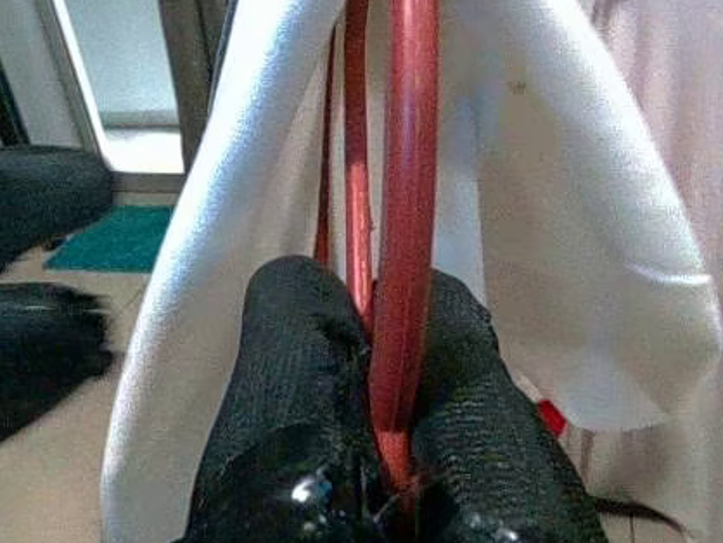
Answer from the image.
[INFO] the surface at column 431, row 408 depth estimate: 2.6 inches
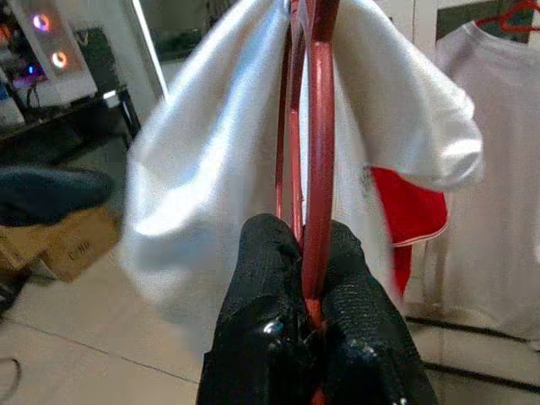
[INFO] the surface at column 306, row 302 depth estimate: 2.5 inches
